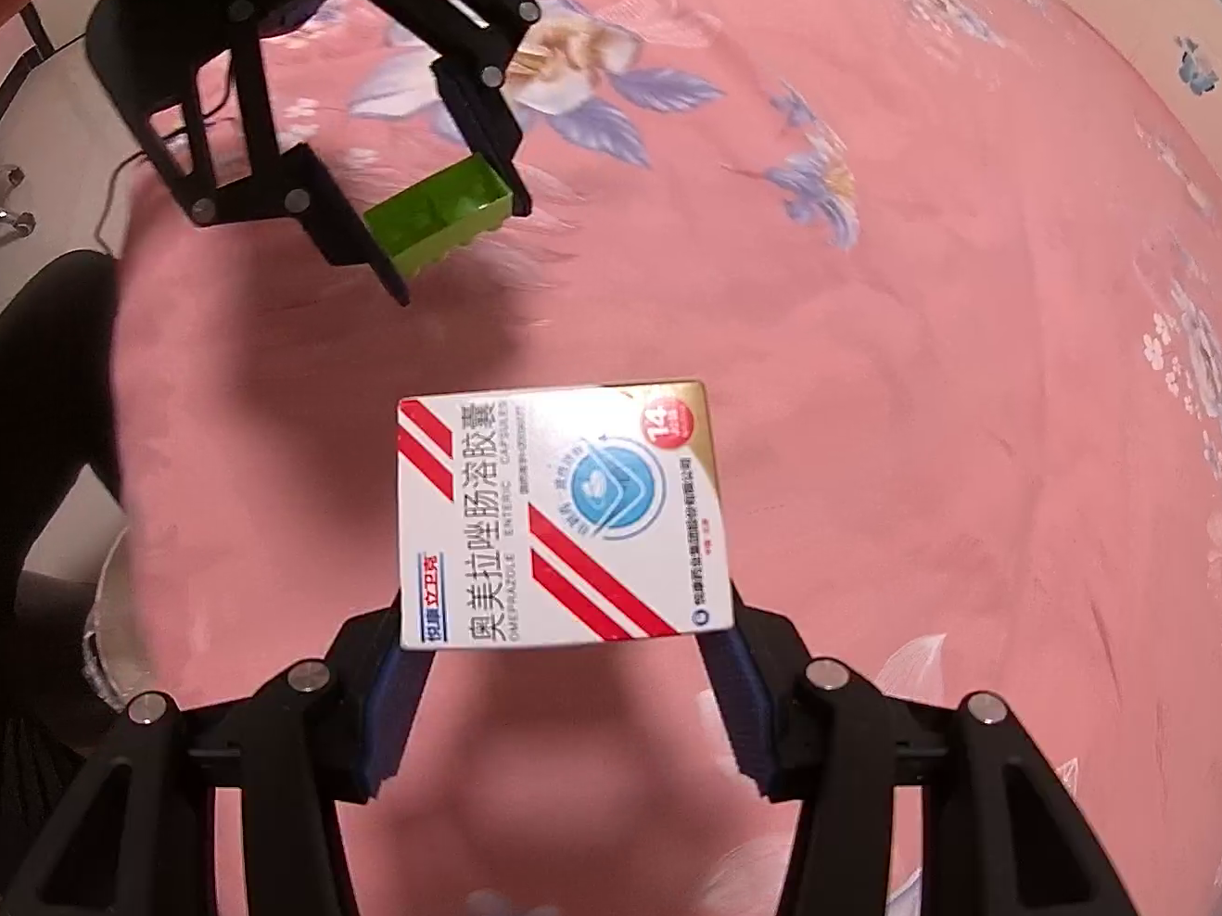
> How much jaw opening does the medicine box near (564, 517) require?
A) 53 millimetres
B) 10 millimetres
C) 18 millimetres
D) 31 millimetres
A
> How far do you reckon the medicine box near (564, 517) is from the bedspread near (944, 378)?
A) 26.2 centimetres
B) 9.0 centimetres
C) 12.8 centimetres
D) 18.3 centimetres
A
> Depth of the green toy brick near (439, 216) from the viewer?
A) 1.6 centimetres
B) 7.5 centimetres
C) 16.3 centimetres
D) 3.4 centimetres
C
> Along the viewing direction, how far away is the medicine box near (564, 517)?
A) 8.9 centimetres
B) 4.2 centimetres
A
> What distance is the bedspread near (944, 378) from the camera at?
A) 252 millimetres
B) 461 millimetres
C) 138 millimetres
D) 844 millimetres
A
